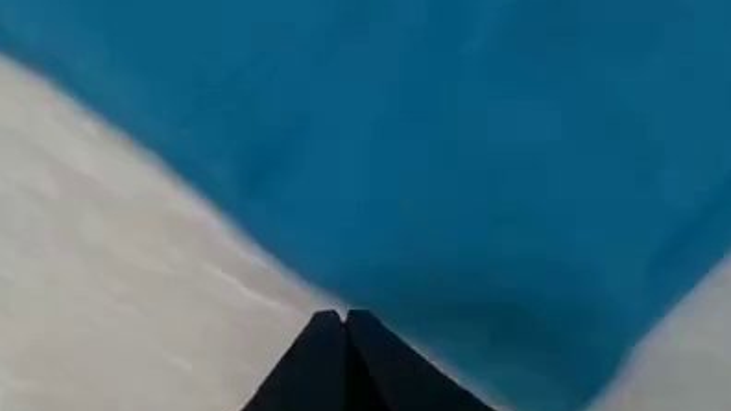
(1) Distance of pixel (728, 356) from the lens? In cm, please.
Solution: about 12.4 cm
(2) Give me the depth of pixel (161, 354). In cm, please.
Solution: about 14.0 cm
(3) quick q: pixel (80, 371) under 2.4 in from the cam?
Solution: nope
